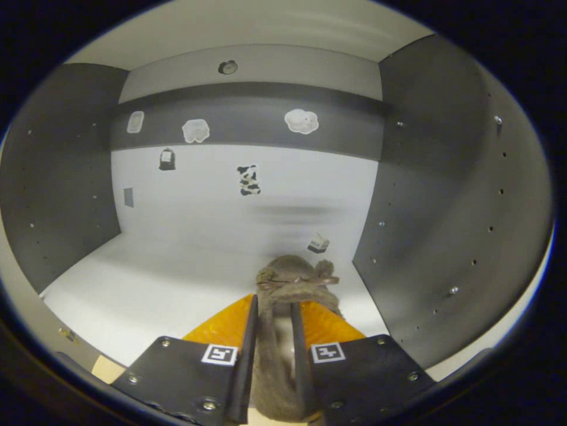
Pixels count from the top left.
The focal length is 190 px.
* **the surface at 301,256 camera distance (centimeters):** 32.6
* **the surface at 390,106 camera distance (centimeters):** 21.1
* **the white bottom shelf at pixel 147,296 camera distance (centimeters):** 19.0
